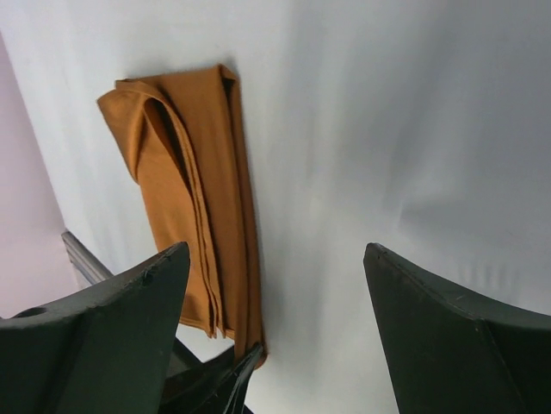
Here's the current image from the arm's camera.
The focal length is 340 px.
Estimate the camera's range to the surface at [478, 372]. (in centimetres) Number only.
6.4
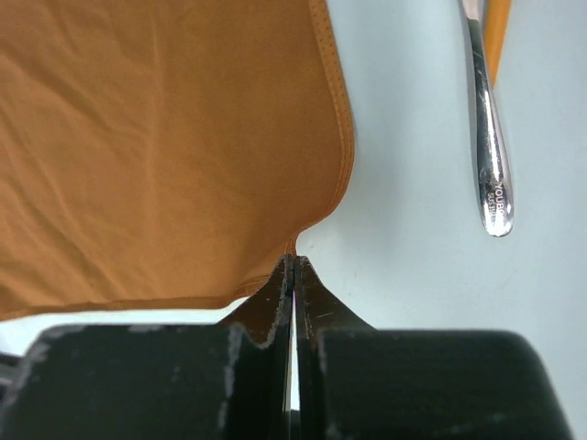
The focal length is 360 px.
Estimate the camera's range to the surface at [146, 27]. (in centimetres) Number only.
21.3
